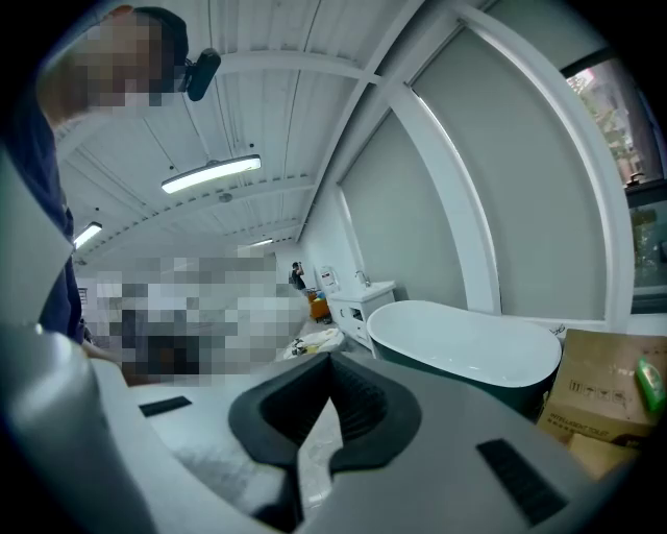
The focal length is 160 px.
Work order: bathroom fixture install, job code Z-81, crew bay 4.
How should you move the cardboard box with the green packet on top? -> Take the packet off first, then lift with support underneath.
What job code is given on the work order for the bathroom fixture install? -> Job code Z-81
depth of the surface at column 357, row 336 relative to the surface at column 395, row 319, how much more
Answer in feet. -> 1.8
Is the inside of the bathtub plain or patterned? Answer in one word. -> Plain
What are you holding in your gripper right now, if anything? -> I don't appear to be holding anything.
